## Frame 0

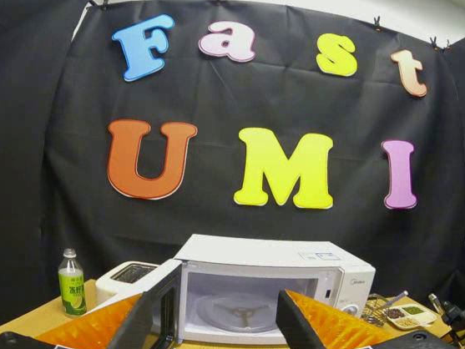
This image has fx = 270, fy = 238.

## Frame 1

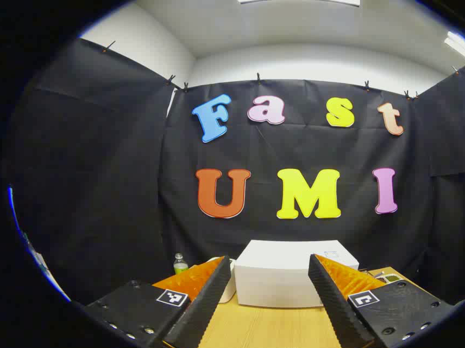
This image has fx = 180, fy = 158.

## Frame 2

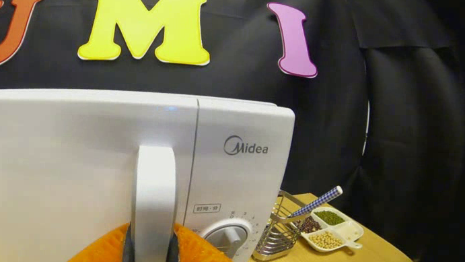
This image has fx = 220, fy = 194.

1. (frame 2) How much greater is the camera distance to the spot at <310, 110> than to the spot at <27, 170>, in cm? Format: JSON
{"estimate_cm": 62.3}
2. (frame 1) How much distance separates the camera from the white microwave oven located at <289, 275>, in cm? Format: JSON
{"estimate_cm": 42.0}
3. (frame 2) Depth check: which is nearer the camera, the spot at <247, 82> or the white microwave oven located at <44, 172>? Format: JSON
{"estimate": "white microwave oven located at <44, 172>"}
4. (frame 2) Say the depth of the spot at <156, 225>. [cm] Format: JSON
{"estimate_cm": 9.6}
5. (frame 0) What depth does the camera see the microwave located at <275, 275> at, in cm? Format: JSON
{"estimate_cm": 46.1}
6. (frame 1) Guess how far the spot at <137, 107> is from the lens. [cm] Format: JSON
{"estimate_cm": 87.3}
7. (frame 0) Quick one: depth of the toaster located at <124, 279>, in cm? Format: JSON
{"estimate_cm": 48.0}
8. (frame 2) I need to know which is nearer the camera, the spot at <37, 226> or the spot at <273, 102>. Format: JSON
{"estimate": "spot at <37, 226>"}
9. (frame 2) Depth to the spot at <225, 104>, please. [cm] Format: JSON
{"estimate_cm": 12.7}
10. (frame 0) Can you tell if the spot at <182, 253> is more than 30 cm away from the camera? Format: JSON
{"estimate": true}
